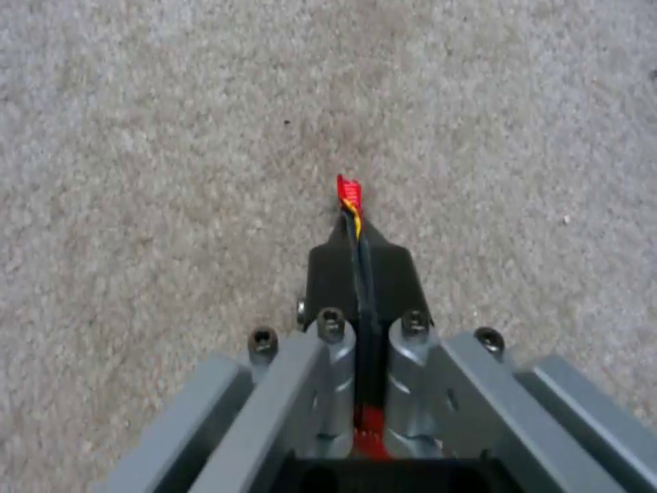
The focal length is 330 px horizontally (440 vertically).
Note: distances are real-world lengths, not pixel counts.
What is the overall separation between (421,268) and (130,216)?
114mm

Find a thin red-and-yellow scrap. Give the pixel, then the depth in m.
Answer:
[350,195], 0.134 m

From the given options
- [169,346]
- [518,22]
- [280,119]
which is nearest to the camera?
[169,346]

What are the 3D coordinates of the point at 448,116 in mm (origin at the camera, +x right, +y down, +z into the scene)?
(56, -46, 156)

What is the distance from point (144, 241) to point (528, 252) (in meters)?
0.157

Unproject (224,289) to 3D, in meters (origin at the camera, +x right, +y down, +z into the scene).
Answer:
(-0.039, 0.012, 0.123)

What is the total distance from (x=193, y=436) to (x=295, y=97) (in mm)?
115

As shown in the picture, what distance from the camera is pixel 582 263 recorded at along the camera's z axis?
14.5 cm

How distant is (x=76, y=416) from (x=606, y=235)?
21.9cm

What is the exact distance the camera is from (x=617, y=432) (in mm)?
60

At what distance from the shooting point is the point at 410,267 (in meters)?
0.111

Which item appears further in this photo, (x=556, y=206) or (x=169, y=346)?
(x=556, y=206)

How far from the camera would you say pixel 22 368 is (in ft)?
0.356

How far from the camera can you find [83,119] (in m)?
0.133

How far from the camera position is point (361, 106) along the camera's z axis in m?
0.151

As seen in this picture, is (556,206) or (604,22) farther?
(604,22)

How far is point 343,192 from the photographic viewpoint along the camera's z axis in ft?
0.441

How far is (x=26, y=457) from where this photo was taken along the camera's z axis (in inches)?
4.06
